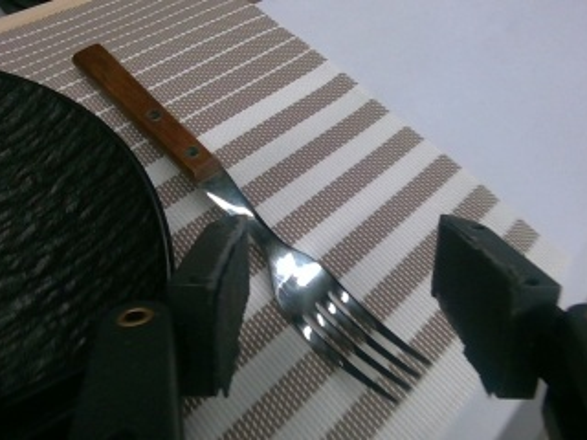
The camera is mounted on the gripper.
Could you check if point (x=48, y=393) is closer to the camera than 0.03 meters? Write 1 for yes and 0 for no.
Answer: 0
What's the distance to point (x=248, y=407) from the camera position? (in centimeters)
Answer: About 13.0 centimeters.
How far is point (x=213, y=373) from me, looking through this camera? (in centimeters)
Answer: 7.2 centimeters, roughly.
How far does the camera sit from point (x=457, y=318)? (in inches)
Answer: 3.6 inches or so.
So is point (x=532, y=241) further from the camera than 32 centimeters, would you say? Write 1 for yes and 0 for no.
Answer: 0
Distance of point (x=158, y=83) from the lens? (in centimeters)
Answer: About 19.5 centimeters from the camera.
